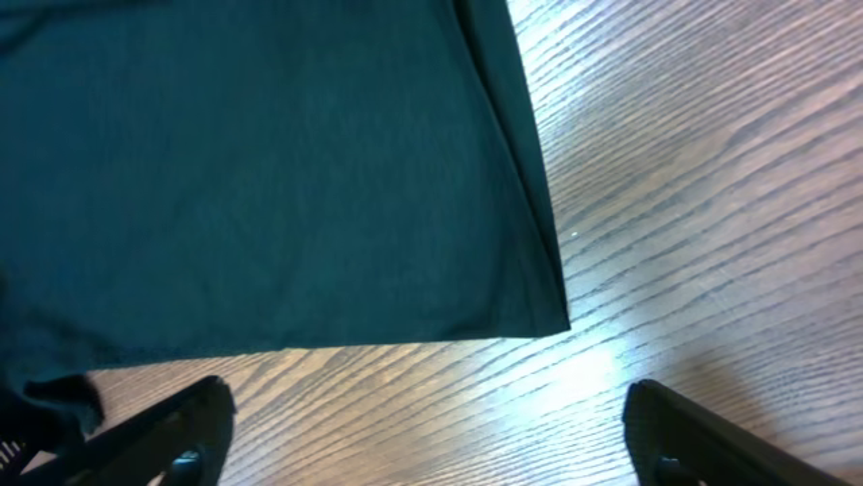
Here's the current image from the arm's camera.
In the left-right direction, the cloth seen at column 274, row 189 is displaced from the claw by 9.3 centimetres to the left.
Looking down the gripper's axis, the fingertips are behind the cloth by 17.8 centimetres.
